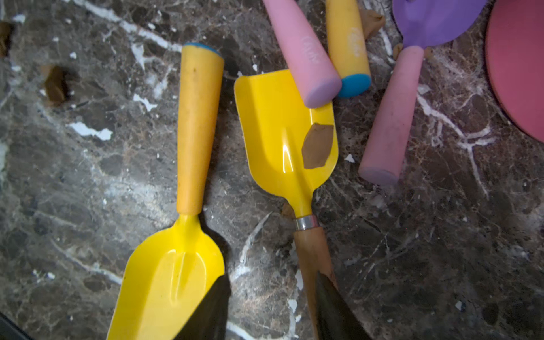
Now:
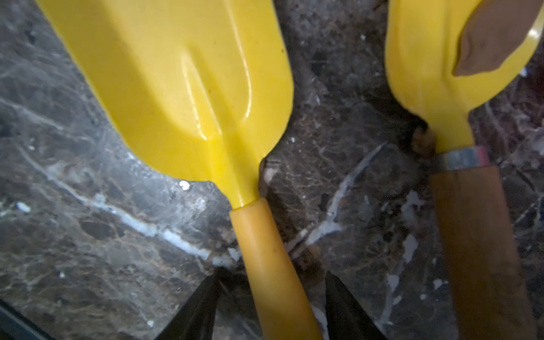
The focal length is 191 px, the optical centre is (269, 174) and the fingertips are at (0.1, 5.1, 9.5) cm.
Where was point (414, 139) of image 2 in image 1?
[283, 211]
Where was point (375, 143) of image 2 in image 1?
[265, 213]
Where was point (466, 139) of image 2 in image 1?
[306, 211]
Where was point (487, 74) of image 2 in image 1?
[321, 168]
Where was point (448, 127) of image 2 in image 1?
[297, 204]
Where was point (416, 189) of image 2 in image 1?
[294, 240]
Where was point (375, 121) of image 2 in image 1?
[262, 200]
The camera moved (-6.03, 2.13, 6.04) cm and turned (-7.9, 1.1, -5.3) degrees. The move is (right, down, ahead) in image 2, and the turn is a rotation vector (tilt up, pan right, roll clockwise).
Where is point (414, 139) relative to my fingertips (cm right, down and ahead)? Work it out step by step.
In image 1: (283, 211)
Lens distortion: small
With the camera's turn undone = (283, 211) rotated by (7.9, -1.1, 5.3) degrees = (277, 185)
Parallax in x = 277 - 414 = -137 px
Pixels from centre = 277 - 269 = 8 px
Depth = (focal length * move right - pixels from centre * move ahead) / parallax = (191 * (-6.03) - 8 * 6.04) / (-137) = (-1151.73 - 48.32) / (-137) = -1200.05 / (-137) = 8.8 cm
Right of the camera = (x - centre x) * depth / focal length = (414 - 269) * 8.8 / 191 = 6.7 cm
Down from the camera = (y - centre y) * depth / focal length = (139 - 174) * 8.8 / 191 = -1.6 cm
From the fingertips = (right, down, depth) - fingertips = (6.7, -1.6, 8.8) - (0.1, 5.1, 9.5) = (6.6, -6.7, -0.7) cm
Between the fingers? no
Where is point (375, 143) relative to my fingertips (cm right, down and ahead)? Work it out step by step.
In image 1: (265, 213)
Lens distortion: small
With the camera's turn undone = (265, 213) rotated by (7.9, -1.1, 5.3) degrees = (259, 186)
Parallax in x = 259 - 375 = -116 px
Pixels from centre = 259 - 269 = -10 px
Depth = (focal length * move right - pixels from centre * move ahead) / parallax = (191 * (-6.03) - (-10) * 6.04) / (-116) = (-1151.73 - (-60.4)) / (-116) = -1091.33 / (-116) = 9.4 cm
Right of the camera = (x - centre x) * depth / focal length = (375 - 269) * 9.4 / 191 = 5.2 cm
Down from the camera = (y - centre y) * depth / focal length = (143 - 174) * 9.4 / 191 = -1.5 cm
From the fingertips = (right, down, depth) - fingertips = (5.2, -1.5, 9.4) - (0.1, 5.1, 9.5) = (5.1, -6.6, -0.1) cm
Between the fingers? no
